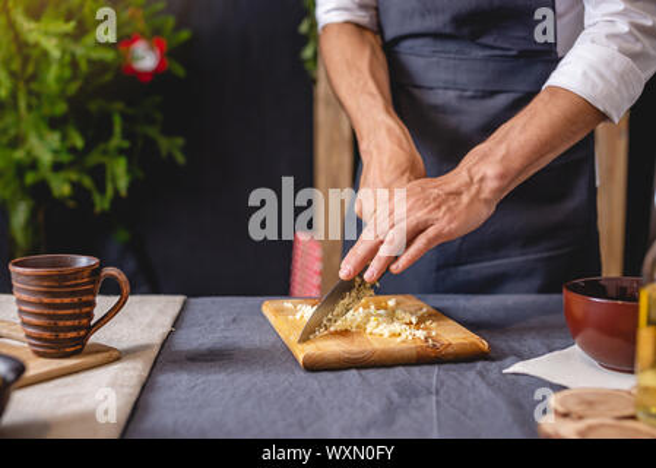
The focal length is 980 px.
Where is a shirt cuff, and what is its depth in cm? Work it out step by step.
Position in the image: (599, 78)
Opposite edges: (560, 62), (639, 94)
Size in pixels = sqrt((639 - 560)**2 + (94 - 62)**2) = 85 px
Actual size ~ 10.1 cm
Distance = focal length * actual size / size in pixels = 980 * 10.1 / 85 = 116.4 cm
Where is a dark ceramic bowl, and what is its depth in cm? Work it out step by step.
Position in the image: (604, 319)
Opposite edges: (590, 278), (621, 370)
Size in pixels = sqrt((621 - 590)**2 + (370 - 278)**2) = 97 px
Actual size ~ 9.3 cm
Distance = focal length * actual size / size in pixels = 980 * 9.3 / 97 = 94.0 cm
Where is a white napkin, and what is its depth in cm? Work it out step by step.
Position in the image: (573, 370)
Opposite edges: (504, 369), (634, 379)
Size in pixels = sqrt((634 - 504)**2 + (379 - 369)**2) = 130 px
Actual size ~ 12.8 cm
Distance = focal length * actual size / size in pixels = 980 * 12.8 / 130 = 96.5 cm
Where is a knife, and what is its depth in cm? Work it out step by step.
Position in the image: (330, 306)
Opposite edges: (298, 340), (383, 274)
Size in pixels = sqrt((383 - 298)**2 + (340 - 274)**2) = 108 px
Actual size ~ 11.3 cm
Distance = focal length * actual size / size in pixels = 980 * 11.3 / 108 = 102.5 cm
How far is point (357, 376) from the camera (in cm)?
94.1
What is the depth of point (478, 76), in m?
1.361
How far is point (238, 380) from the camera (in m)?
0.924
